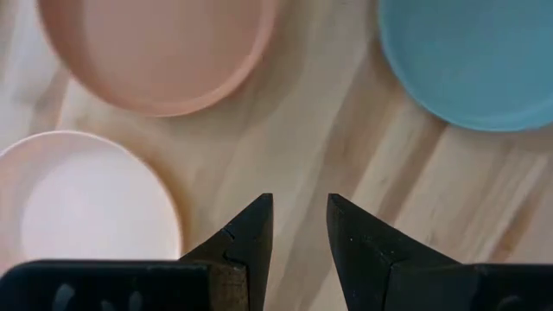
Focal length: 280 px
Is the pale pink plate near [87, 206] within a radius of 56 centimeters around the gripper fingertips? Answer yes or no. yes
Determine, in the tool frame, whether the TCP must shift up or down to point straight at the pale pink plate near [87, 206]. down
